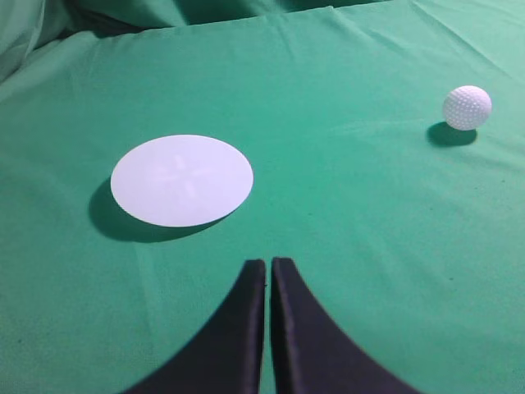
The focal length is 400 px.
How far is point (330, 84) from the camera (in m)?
0.468
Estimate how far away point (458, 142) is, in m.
0.364
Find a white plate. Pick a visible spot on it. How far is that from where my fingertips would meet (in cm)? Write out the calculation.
Where the fingertips would meet: at (270, 289), depth ≈ 12.0 cm
White plate: at (175, 180), depth ≈ 34.3 cm
Ahead = object depth − fingertip depth = 34.3 − 12.0 = 22.3 cm
Right of the fingertips ≈ -7.6 cm
Down from the fingertips ≈ -3.4 cm
Straight-line distance = √(ahead² + right² + down²) = √(22.3² + (-7.6)² + (-3.4)²) = 23.8 cm
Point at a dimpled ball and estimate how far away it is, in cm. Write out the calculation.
Pixel: (467, 106)
Edges: (467, 85), (467, 130)
Apparent size = 130 − 85 = 45 px
Physical size ≈ 3.9 cm
Depth = focal length × physical size / apparent size = 400 × 3.9 / 45 = 34.7 cm
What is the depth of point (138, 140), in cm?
40.9
